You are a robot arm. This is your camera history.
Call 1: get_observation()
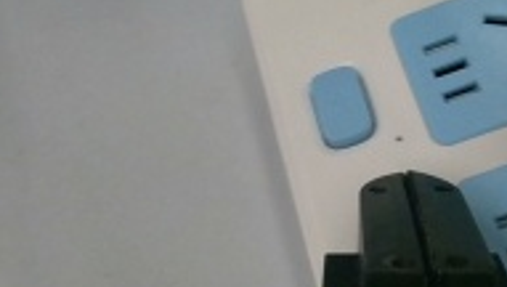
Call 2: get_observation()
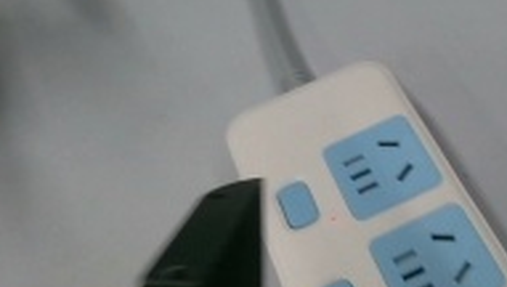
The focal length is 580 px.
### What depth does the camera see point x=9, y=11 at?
36.5cm

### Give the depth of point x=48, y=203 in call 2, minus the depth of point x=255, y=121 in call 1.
11.1cm

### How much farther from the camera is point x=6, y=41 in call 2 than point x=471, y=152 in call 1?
24.0cm

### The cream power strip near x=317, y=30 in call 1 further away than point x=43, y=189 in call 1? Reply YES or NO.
NO

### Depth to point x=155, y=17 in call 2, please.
32.8cm

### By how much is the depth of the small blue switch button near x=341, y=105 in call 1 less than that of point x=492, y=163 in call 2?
9.8cm

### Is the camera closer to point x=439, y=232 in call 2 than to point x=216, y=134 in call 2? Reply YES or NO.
YES

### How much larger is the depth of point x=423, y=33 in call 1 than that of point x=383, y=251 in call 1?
5.0cm

